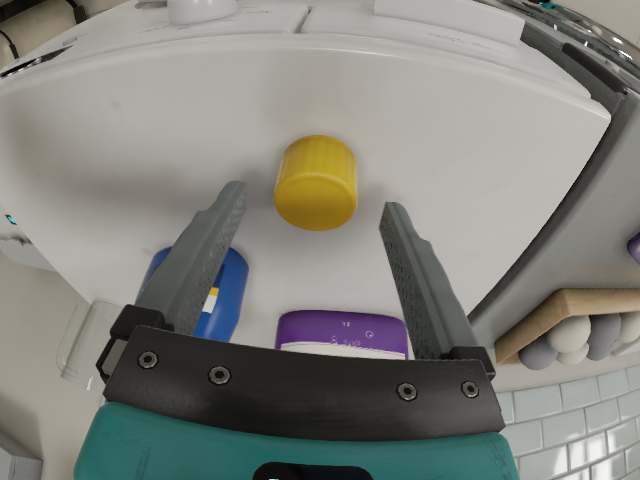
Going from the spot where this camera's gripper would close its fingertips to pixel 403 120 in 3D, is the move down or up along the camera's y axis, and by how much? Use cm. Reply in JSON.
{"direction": "up", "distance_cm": 5.1}

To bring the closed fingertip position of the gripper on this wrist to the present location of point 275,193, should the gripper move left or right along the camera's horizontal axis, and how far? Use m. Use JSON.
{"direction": "left", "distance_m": 0.022}

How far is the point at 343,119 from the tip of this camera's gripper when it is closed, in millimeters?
54

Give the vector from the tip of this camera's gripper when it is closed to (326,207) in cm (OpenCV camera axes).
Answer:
(0.6, 0.0, 1.4)

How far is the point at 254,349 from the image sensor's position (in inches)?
2.41

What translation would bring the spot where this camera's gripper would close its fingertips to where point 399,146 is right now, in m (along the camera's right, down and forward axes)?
(0.052, -0.039, 0.018)

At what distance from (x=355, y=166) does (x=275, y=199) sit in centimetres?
5.4

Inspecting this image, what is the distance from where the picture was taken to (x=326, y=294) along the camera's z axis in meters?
0.336

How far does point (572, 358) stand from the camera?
353mm

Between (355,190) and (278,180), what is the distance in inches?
1.73

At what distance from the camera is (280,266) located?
0.299 m

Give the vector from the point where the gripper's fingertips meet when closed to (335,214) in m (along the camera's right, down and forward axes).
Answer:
(0.012, 0.004, 0.018)

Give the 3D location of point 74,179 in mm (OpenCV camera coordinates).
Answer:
(-218, -54, 219)

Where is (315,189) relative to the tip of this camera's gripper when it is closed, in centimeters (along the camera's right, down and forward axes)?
(0.0, -0.9, 0.4)

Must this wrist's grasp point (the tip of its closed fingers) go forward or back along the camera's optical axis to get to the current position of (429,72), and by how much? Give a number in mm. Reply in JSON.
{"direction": "back", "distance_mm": 22}

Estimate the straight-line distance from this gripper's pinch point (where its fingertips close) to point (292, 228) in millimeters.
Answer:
89

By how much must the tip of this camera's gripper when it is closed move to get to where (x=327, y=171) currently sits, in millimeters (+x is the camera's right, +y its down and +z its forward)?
(7, -17, -4)

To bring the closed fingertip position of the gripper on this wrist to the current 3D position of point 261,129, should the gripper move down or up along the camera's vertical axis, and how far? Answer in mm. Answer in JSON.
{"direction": "up", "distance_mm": 49}

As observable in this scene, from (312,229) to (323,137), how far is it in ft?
0.187

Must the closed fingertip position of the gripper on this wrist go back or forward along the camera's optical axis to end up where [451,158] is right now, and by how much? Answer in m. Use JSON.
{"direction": "forward", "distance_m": 0.020}
